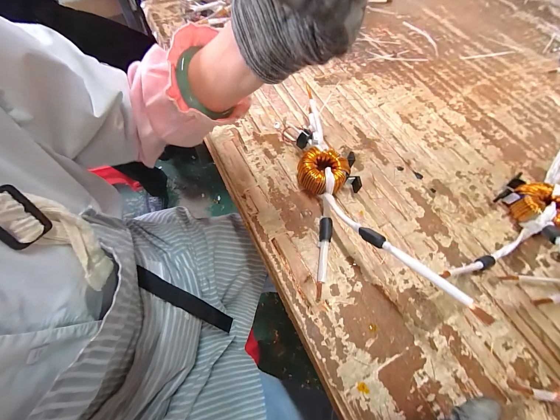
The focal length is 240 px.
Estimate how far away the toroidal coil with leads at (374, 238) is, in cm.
32.1
